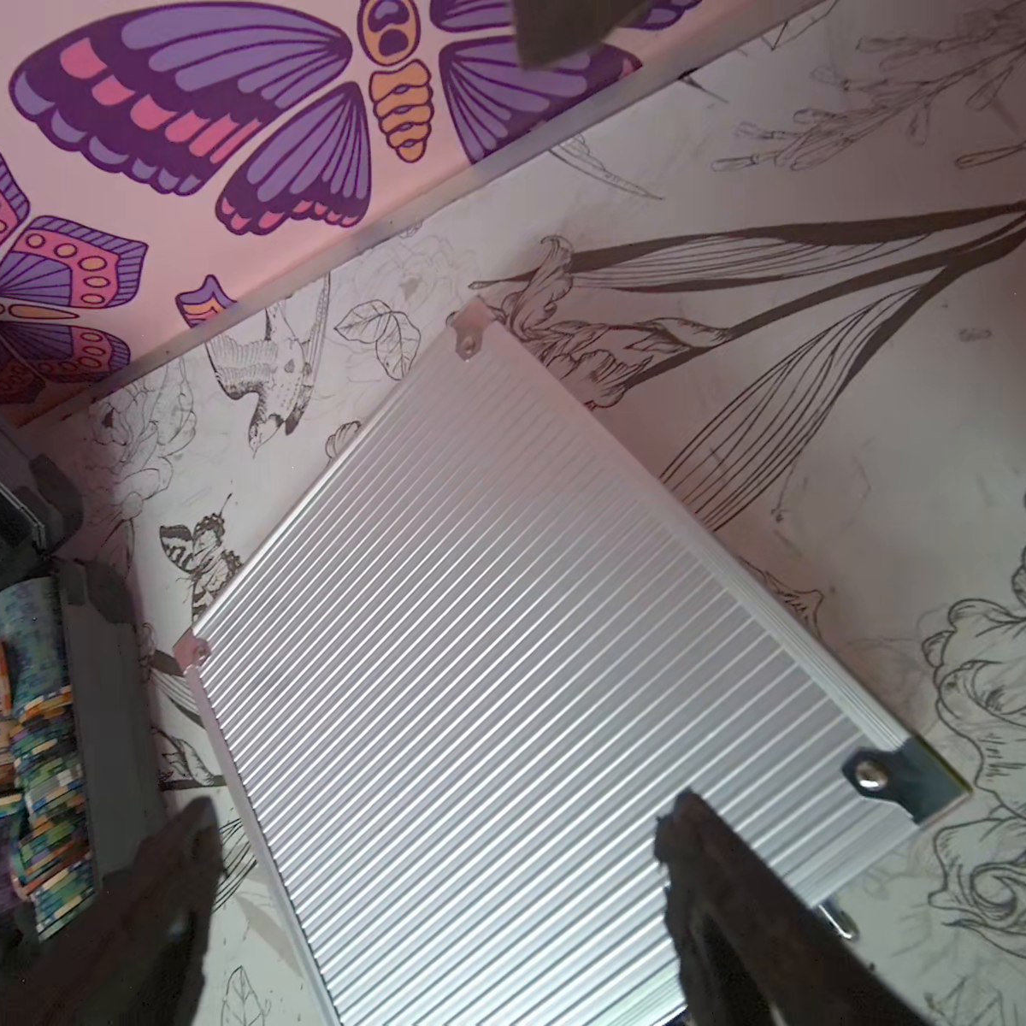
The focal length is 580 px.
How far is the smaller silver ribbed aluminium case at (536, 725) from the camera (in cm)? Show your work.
True span: about 19.9 cm
Opposite edges: (307, 955), (717, 545)
Span in pixels = sqrt((717 - 307)^2 + (955 - 545)^2) = 580 px
Depth = focal length * true span / span in pixels = 580 * 19.9 / 580 = 19.9 cm
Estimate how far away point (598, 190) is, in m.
0.284
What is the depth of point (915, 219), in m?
0.217
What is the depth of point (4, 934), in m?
0.338
